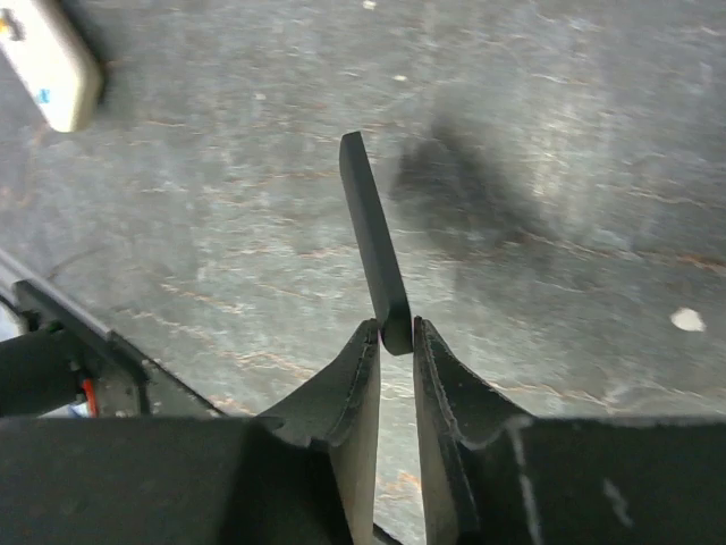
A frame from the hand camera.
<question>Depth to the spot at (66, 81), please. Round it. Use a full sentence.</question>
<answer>The z-distance from the camera to the spot at (66, 81) is 26 centimetres.</answer>
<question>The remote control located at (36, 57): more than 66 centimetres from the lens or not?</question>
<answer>no</answer>
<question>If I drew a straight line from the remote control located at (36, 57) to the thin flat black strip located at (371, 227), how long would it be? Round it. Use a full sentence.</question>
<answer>The actual distance between the remote control located at (36, 57) and the thin flat black strip located at (371, 227) is close to 24 centimetres.</answer>
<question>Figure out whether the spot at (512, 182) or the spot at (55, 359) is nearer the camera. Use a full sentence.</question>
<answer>In the depth comparison of the spot at (55, 359) and the spot at (512, 182), the closer one is the spot at (512, 182).</answer>
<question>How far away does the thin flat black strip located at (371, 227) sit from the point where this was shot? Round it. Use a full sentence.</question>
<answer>The distance from the camera to the thin flat black strip located at (371, 227) comes out to 14 centimetres.</answer>
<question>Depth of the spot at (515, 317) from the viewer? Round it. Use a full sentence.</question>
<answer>Relative to the camera, the spot at (515, 317) sits at a depth of 16 centimetres.</answer>
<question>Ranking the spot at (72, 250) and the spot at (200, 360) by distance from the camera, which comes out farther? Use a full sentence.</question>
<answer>Out of the spot at (72, 250) and the spot at (200, 360), the one further from the camera is the spot at (72, 250).</answer>
